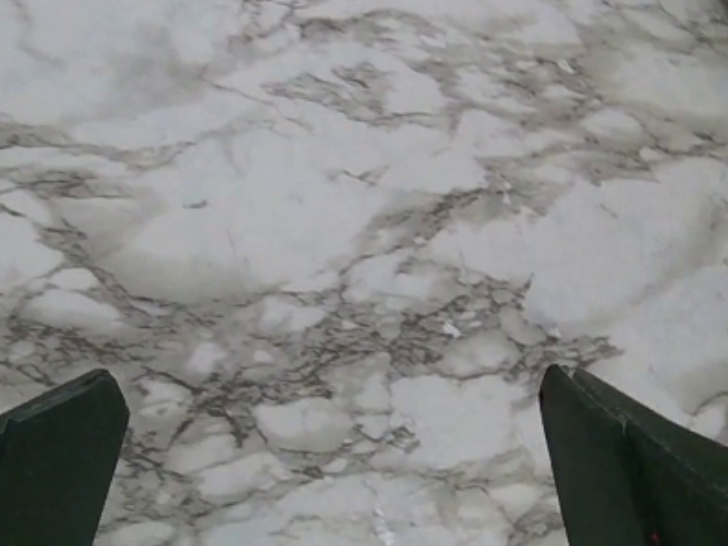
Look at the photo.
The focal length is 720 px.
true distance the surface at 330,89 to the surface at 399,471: 19.7 cm
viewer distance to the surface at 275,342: 30.4 cm
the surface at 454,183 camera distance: 37.3 cm
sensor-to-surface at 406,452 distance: 29.8 cm
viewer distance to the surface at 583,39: 46.0 cm
